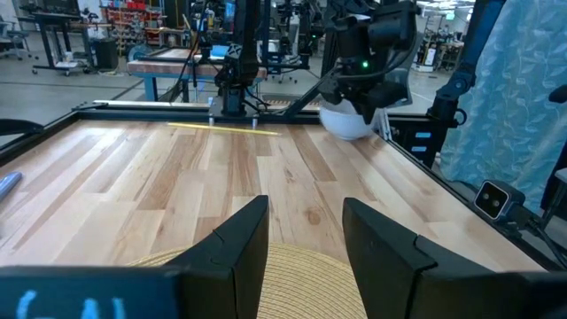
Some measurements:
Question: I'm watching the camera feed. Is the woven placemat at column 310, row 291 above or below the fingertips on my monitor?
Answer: below

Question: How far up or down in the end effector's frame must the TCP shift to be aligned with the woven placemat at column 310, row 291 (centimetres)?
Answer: 16.8 cm down

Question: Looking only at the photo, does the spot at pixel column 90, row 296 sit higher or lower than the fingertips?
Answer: lower

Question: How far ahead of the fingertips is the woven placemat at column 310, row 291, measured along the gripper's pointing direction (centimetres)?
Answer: 13.2 cm

